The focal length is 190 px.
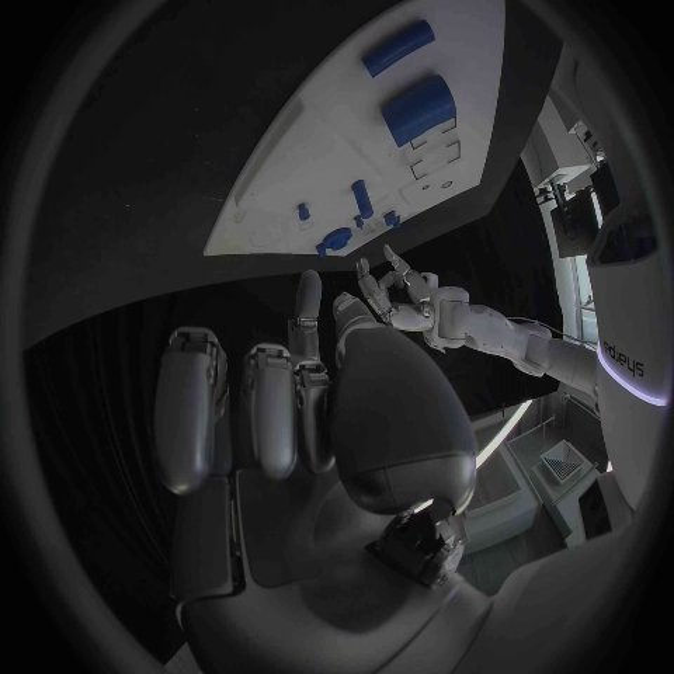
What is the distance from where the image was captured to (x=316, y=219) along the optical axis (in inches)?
10.14

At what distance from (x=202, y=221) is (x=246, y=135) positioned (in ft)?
0.341

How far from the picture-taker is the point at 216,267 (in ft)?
0.913

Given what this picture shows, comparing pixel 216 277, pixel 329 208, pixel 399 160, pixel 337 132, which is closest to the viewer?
pixel 337 132

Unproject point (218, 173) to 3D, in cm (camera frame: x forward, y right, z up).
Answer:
(13.0, -10.4, 11.9)

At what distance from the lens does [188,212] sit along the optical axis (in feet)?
0.489

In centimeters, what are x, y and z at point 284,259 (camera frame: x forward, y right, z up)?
(37.6, -10.0, 12.8)

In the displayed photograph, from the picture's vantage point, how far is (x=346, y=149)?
5.65 inches

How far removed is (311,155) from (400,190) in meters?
0.190

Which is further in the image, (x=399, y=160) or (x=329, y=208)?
(x=329, y=208)

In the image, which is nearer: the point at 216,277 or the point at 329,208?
the point at 329,208

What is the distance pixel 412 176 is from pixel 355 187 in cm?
11.0

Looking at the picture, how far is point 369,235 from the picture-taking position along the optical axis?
1.383ft

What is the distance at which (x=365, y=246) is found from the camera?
51.2 cm

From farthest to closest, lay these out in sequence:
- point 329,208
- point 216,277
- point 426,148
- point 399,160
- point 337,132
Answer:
point 216,277 > point 329,208 > point 399,160 > point 426,148 > point 337,132

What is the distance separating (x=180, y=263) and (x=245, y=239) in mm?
101

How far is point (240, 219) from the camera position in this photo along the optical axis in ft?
0.648

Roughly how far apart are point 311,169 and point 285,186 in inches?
1.11

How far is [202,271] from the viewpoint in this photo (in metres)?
0.266

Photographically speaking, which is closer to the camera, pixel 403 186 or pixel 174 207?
pixel 174 207

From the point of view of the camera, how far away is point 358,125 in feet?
0.425

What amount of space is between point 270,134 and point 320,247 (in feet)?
0.844

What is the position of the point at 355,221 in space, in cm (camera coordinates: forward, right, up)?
(31.1, 4.2, 16.2)
